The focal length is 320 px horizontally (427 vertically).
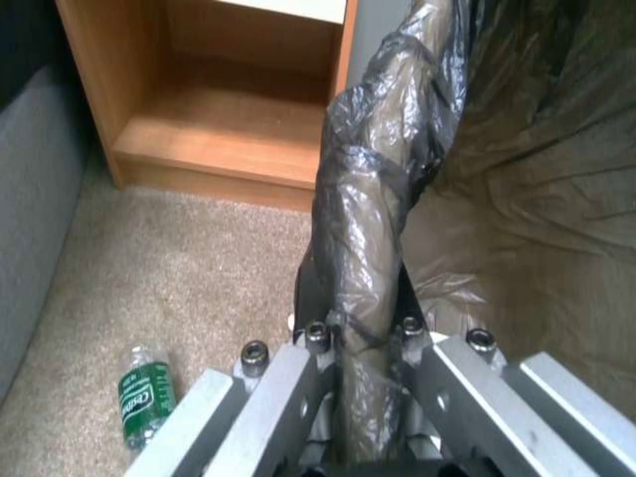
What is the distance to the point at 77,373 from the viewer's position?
1.501 feet

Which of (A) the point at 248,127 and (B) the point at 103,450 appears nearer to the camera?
(B) the point at 103,450

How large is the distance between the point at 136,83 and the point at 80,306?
338 millimetres

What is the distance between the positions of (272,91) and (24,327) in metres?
0.548

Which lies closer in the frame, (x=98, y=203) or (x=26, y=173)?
(x=26, y=173)

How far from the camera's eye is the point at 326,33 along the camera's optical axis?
0.753m

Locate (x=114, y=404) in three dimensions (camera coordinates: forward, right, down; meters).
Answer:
(0.443, -0.274, 0.168)

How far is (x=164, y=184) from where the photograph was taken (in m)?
0.637

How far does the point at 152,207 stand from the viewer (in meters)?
0.619

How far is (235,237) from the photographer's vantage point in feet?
2.008

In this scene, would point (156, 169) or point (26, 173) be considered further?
point (156, 169)

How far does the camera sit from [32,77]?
47.3 centimetres

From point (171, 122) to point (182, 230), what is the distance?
0.555 ft

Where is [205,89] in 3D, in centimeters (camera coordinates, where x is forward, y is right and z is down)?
(71.3, -24.2, -25.0)

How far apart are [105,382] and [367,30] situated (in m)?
0.725

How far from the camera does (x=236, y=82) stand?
2.435ft

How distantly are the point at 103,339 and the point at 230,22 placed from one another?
0.564 meters

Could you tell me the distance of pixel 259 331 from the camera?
525mm

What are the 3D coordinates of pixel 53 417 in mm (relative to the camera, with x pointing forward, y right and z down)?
(426, -344, 173)

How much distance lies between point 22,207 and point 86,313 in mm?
140

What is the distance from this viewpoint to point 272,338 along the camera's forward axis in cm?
52.2
